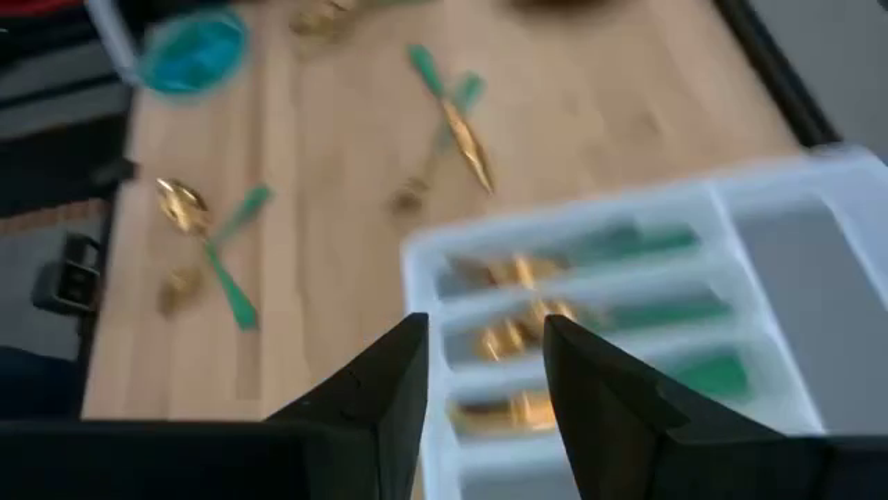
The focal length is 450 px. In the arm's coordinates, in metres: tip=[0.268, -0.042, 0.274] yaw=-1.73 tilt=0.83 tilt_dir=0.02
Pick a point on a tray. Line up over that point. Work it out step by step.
Tray: at (777, 278)
Where the gripper would land: (527, 426)
Gap right in the picture ≈ 0.210 m
Gap up in the picture ≈ 0.111 m
Picture right, in the arm's axes = (cos(yaw), sin(yaw)) = (cos(-1.73), sin(-1.73)) = (-0.159, -0.987)
Picture up, in the arm's axes = (-sin(yaw), cos(yaw)) = (0.987, -0.159)
Move = gap right × picture right + gap up × picture up = 0.210 × (-0.159, -0.987) + 0.111 × (0.987, -0.159) = (0.076, -0.225) m
Target = tip + move = (0.268, -0.042) + (0.076, -0.225) = (0.344, -0.267) m
Distance to move = √(0.076² + (-0.225)²) = 0.237 m
Lined up before the move (within 0.02 m)? 0.237 ≥ 0.02, so no
